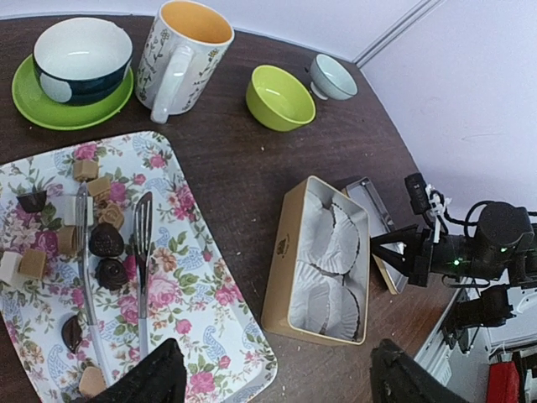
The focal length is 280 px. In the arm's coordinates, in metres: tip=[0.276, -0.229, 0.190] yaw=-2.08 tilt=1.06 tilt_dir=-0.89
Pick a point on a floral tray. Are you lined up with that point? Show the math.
Floral tray: pixel (193, 319)
Where the gripper would land if it went straight down: (171, 348)
Error right in the image ≈ 0.019 m
Error up in the image ≈ 0.031 m
Image right, in the arm's axes = (cos(yaw), sin(yaw)) = (cos(-2.08), sin(-2.08)) = (-0.487, -0.873)
Image up, in the arm's axes = (-sin(yaw), cos(yaw)) = (0.873, -0.487)
Move = error right × image right + error up × image up = 0.019 × (-0.487, -0.873) + 0.031 × (0.873, -0.487) = (0.018, -0.032) m
New position = tip + move = (0.276, -0.229) + (0.018, -0.032) = (0.294, -0.261) m
Length of the move = √(0.018² + (-0.032)²) = 0.037 m
Lined up (within 0.02 m)? 0.037 ≥ 0.02, so no
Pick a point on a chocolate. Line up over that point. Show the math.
Chocolate: pixel (108, 241)
Where the gripper would land if it went straight down: (171, 348)
Error right in the image ≈ -0.073 m
Error up in the image ≈ 0.079 m
Image right, in the arm's axes = (cos(yaw), sin(yaw)) = (cos(-2.08), sin(-2.08)) = (-0.487, -0.873)
Image up, in the arm's axes = (-sin(yaw), cos(yaw)) = (0.873, -0.487)
Move = error right × image right + error up × image up = -0.073 × (-0.487, -0.873) + 0.079 × (0.873, -0.487) = (0.105, 0.025) m
New position = tip + move = (0.276, -0.229) + (0.105, 0.025) = (0.381, -0.204) m
Length of the move = √(0.105² + 0.025²) = 0.108 m
Lined up before moving (within 0.02 m)? 0.108 ≥ 0.02, so no
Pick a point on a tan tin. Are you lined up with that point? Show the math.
Tan tin: pixel (284, 277)
Where the gripper would land if it went straight down: (171, 348)
Error right in the image ≈ 0.104 m
Error up in the image ≈ 0.082 m
Image right, in the arm's axes = (cos(yaw), sin(yaw)) = (cos(-2.08), sin(-2.08)) = (-0.487, -0.873)
Image up, in the arm's axes = (-sin(yaw), cos(yaw)) = (0.873, -0.487)
Move = error right × image right + error up × image up = 0.104 × (-0.487, -0.873) + 0.082 × (0.873, -0.487) = (0.021, -0.131) m
New position = tip + move = (0.276, -0.229) + (0.021, -0.131) = (0.297, -0.360) m
Length of the move = √(0.021² + (-0.131)²) = 0.133 m
Lined up (within 0.02 m)? 0.133 ≥ 0.02, so no
